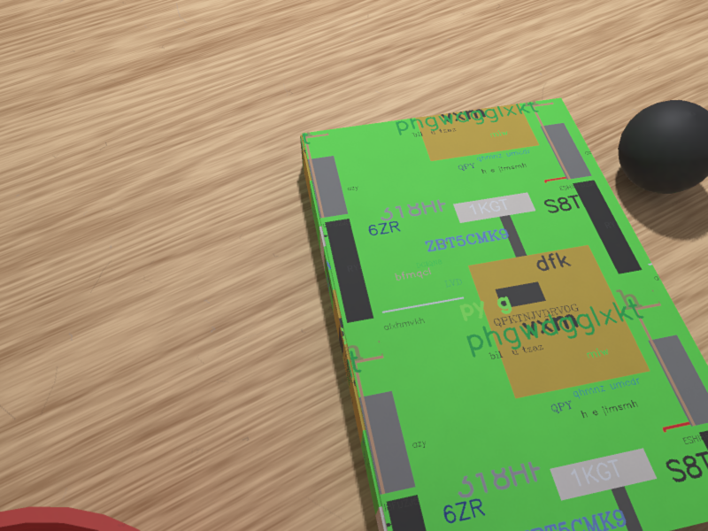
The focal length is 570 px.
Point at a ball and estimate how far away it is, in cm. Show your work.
Location: (665, 147)
Endpoints: (662, 102), (662, 193)
Apparent span = 193 - 102 = 91 px
Real span ≈ 4.1 cm
Distance from the camera = focal length × real span / apparent span = 570 × 4.1 / 91 = 25.7 cm
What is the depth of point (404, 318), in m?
0.217
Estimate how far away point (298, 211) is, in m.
0.268
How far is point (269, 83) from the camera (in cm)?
31.1
